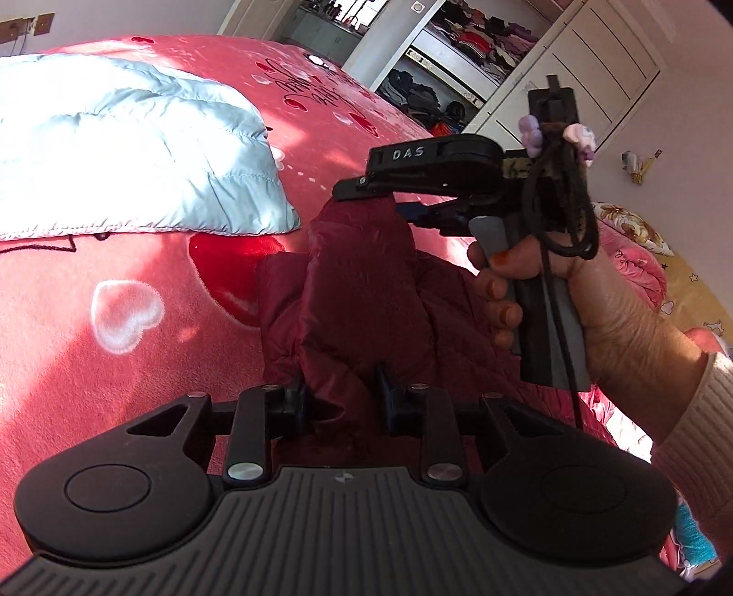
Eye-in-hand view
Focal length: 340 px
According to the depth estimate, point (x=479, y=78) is 203.6 cm from the camera.
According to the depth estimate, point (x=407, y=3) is 193.2 cm from the camera.
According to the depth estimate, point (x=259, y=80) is 55.6 cm from the camera.
